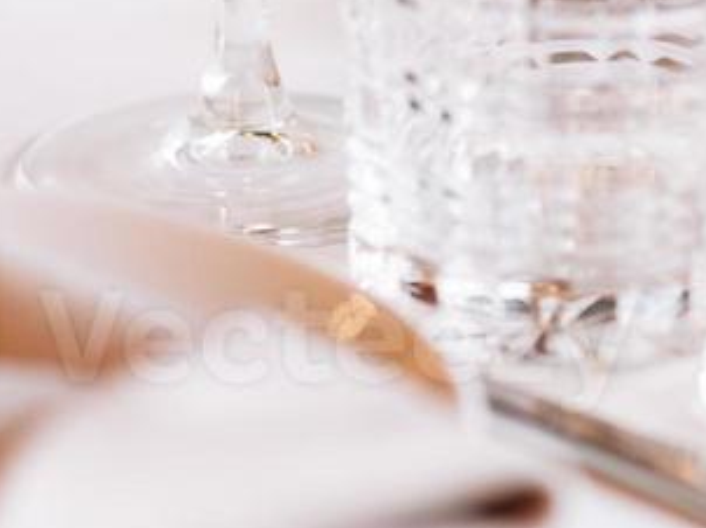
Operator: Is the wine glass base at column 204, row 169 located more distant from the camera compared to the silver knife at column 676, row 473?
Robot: yes
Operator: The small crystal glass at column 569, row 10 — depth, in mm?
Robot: around 718 mm
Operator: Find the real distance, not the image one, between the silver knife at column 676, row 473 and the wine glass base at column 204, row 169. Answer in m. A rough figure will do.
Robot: around 0.13 m
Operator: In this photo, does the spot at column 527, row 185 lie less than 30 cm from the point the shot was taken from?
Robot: no
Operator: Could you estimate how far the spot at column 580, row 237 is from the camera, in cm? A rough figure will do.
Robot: around 70 cm
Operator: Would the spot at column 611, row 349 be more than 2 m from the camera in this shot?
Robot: no
